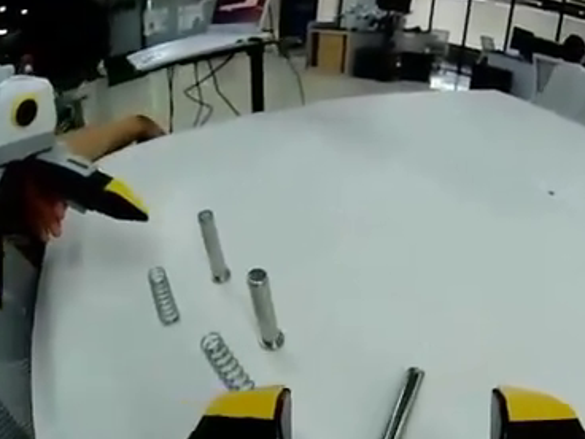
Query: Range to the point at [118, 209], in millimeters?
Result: Roughly 261 millimeters from the viewpoint.
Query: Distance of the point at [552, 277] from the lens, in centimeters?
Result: I'd estimate 22.2 centimeters.
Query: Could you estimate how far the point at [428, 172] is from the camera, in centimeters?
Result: Roughly 39.5 centimeters from the viewpoint.
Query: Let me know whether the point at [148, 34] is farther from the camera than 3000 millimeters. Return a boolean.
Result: True
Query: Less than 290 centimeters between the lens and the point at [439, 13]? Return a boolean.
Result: False
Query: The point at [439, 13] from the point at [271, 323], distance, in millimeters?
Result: Around 5940 millimeters, point to point.
